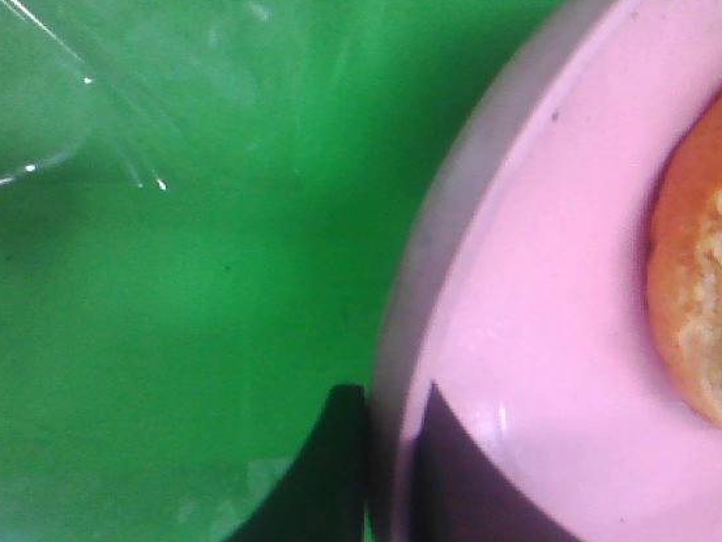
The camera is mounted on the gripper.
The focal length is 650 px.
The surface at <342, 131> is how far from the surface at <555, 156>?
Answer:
Around 7.2 centimetres.
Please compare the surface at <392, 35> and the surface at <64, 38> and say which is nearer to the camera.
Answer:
The surface at <64, 38>, by the look of it.
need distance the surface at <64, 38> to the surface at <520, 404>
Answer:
Roughly 12.4 centimetres.
